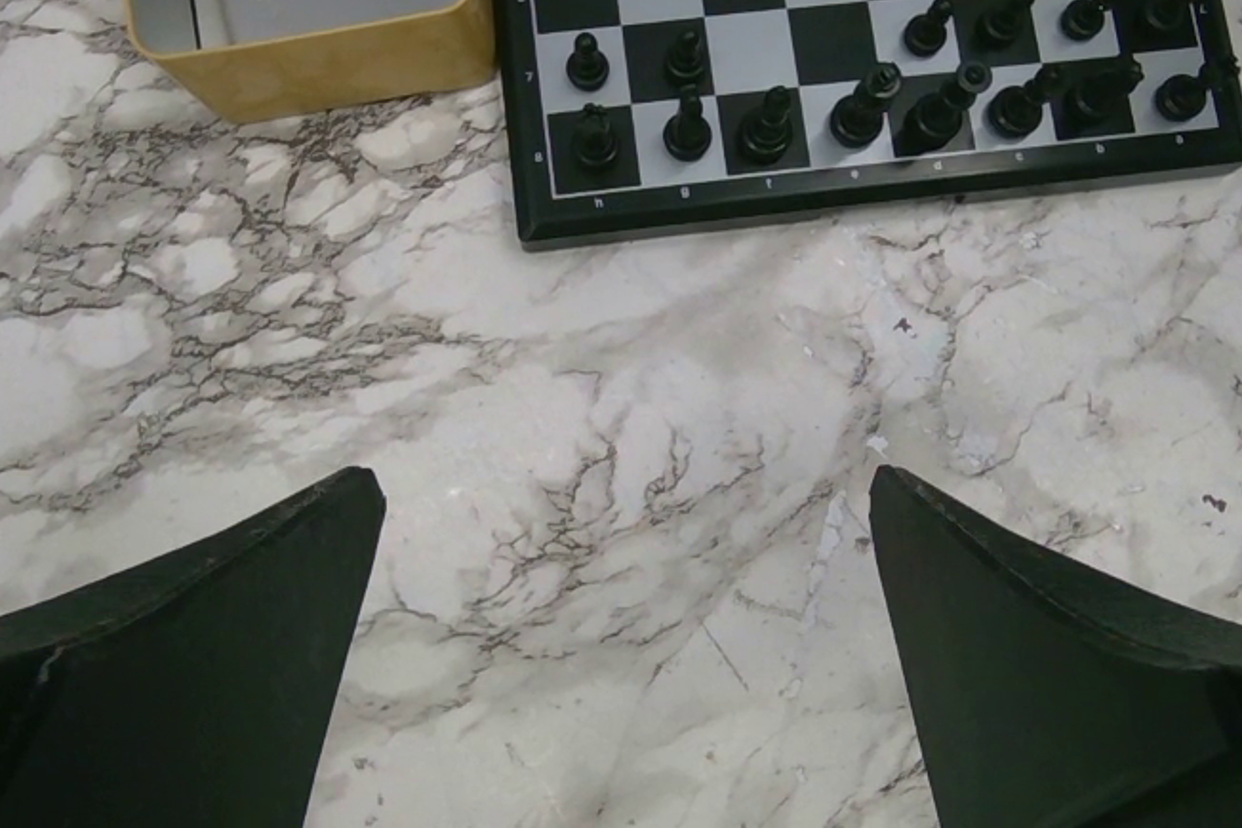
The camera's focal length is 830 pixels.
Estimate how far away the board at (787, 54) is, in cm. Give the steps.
Actual span ~ 27.9 cm
Edge pixels: (504, 83), (1221, 11)
Span in the image = sqrt((1221 - 504)**2 + (83 - 11)**2) = 721 px
Distance from the camera = focal length * actual span / span in the image = 830 * 27.9 / 721 = 32.1 cm
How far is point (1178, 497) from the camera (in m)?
0.31
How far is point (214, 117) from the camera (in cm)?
31.8
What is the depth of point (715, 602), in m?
0.30
